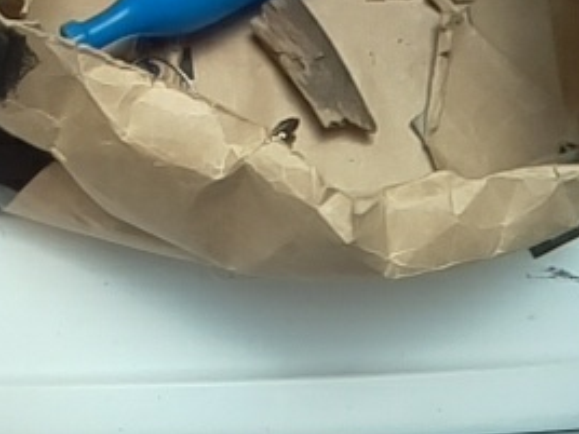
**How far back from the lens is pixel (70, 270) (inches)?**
That's 10.9 inches.

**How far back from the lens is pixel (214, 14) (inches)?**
That's 11.1 inches.

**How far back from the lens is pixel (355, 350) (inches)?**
That's 11.3 inches.

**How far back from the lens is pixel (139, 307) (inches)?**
That's 11.0 inches.

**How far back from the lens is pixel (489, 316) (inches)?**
That's 11.7 inches.

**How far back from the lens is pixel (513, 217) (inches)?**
That's 7.6 inches.

